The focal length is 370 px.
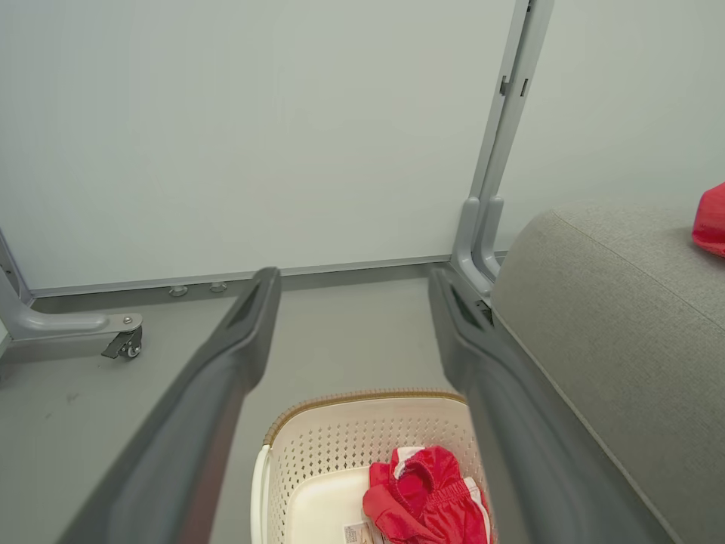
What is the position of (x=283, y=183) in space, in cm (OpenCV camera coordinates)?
(-15.5, -17.5, 72.3)

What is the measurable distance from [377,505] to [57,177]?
0.719 metres

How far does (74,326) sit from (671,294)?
2.915 ft

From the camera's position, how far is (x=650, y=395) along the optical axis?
0.437m

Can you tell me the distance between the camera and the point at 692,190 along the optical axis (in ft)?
3.543

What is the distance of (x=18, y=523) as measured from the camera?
44.7 centimetres

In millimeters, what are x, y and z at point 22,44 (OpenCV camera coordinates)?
(-497, -334, 483)

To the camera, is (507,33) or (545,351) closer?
(545,351)

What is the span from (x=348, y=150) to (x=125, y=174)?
41.0cm

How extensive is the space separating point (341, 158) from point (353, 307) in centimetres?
33.7

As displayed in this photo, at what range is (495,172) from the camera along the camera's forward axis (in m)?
0.855

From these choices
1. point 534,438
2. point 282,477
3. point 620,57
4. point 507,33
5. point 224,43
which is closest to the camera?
point 534,438

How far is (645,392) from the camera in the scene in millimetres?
443

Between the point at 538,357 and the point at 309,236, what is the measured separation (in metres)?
0.493

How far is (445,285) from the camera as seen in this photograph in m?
0.099

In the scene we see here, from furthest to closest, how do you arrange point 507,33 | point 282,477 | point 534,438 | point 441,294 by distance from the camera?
point 507,33, point 282,477, point 441,294, point 534,438

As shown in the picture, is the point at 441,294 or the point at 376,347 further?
the point at 376,347

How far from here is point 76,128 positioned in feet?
1.850

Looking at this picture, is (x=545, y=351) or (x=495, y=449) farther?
(x=545, y=351)

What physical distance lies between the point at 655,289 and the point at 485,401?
50.5 cm

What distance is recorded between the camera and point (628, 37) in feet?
2.489

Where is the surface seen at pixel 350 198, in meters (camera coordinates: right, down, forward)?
(-0.026, -0.157, 0.784)

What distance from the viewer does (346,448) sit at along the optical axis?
0.530 metres
